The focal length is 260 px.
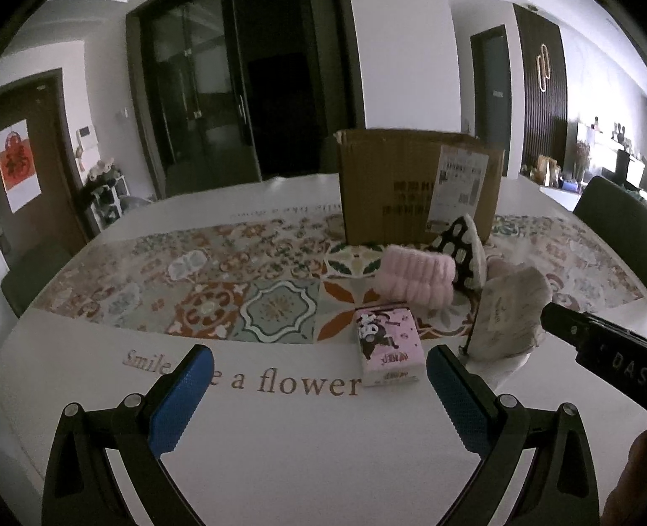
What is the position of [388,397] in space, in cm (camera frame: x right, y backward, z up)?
(5.4, -18.5, -10.9)

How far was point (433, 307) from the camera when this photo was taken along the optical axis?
0.754ft

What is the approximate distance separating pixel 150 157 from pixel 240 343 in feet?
6.374

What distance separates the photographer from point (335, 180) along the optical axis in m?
0.668

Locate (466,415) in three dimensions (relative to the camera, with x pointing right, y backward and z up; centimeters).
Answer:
(4.9, -6.6, -5.1)

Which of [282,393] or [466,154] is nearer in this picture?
[282,393]

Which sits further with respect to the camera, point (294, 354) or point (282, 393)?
point (294, 354)

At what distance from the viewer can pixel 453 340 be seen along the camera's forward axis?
221 mm

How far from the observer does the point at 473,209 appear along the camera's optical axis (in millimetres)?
323

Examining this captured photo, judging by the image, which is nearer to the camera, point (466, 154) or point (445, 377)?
point (445, 377)

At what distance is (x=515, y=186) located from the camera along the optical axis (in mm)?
586

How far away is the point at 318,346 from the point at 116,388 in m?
0.240

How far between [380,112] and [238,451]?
1566mm

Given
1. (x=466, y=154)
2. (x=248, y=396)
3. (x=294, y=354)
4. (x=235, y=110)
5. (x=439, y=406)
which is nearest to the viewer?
(x=439, y=406)

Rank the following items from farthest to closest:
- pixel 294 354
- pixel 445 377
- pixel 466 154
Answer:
pixel 466 154 > pixel 294 354 > pixel 445 377

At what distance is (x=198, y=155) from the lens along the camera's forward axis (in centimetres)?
161.8

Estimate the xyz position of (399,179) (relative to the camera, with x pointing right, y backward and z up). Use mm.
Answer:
(98, -312, 108)

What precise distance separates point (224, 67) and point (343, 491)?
6.394 ft

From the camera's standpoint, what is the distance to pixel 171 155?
1586mm

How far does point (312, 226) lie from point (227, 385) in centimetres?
30.9

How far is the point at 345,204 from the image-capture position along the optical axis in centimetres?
34.2

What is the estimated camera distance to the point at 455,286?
27.6 cm

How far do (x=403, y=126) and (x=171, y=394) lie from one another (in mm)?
1596
